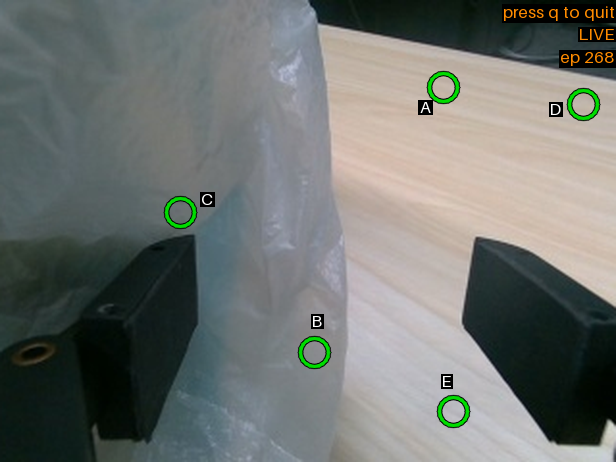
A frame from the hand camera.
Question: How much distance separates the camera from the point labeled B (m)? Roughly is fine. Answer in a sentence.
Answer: In camera coordinates, the point labeled B has a depth of 0.16 m.

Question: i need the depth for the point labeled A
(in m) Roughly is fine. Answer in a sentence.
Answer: The distance from the camera to the point labeled A is 0.30 m.

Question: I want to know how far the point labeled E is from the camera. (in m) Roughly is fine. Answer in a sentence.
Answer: In camera coordinates, the point labeled E has a depth of 0.15 m.

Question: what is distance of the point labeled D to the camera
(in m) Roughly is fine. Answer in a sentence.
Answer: The range from the camera to the point labeled D is 0.27 m.

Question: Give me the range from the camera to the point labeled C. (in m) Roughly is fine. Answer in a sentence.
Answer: Looking through the camera, the point labeled C is about 0.10 m away.

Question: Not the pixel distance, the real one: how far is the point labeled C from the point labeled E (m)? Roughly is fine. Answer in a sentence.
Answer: The point labeled E lies at a distance from the point labeled C of about 0.12 m.

